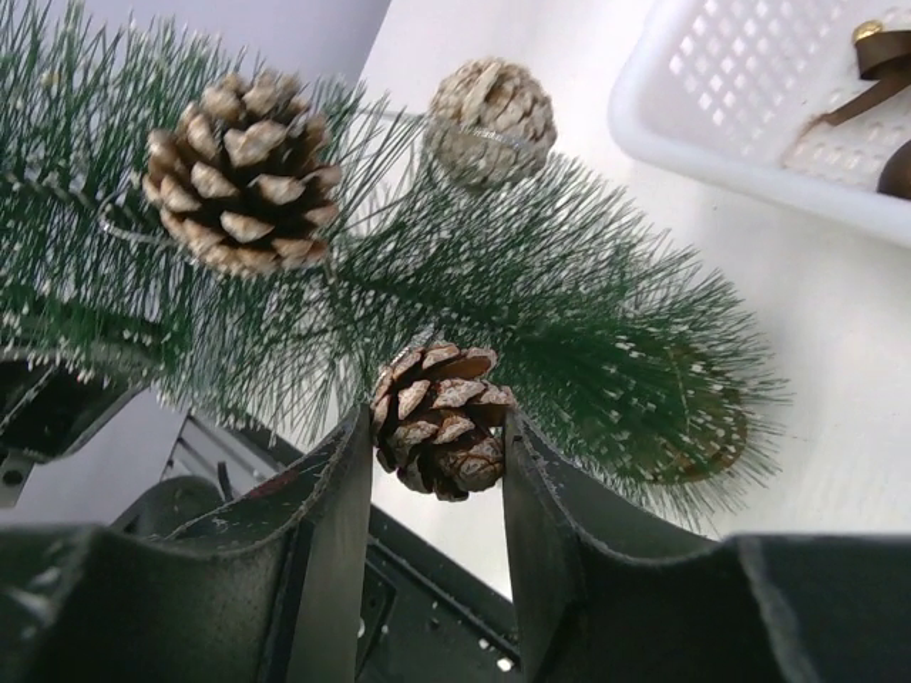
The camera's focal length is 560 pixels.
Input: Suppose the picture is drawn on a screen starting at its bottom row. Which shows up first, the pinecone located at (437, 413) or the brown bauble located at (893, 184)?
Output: the pinecone
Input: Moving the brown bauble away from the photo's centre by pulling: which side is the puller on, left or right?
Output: right
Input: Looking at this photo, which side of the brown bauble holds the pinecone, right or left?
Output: left
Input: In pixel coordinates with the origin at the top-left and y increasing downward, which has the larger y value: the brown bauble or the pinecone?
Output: the pinecone
